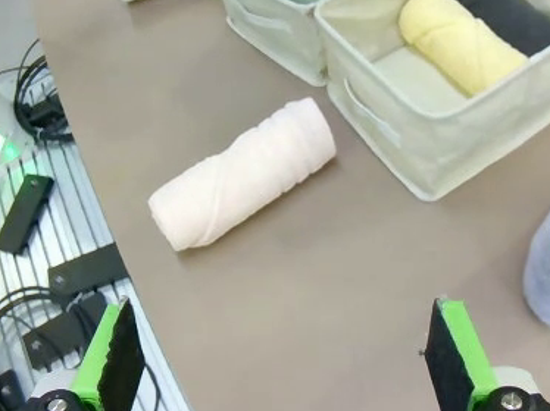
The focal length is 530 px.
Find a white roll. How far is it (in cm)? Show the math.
Pixel: (205, 201)
Endpoints: (161, 231), (325, 122)
Apparent size = sqrt((325 - 161)^2 + (231 - 122)^2) = 197 px
Physical size: about 21.4 cm
Distance from the camera = focal length * physical size / apparent size = 530 * 21.4 / 197 = 57.6 cm
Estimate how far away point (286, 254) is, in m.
0.585
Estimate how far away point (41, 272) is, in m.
0.805
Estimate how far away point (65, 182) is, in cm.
89.6
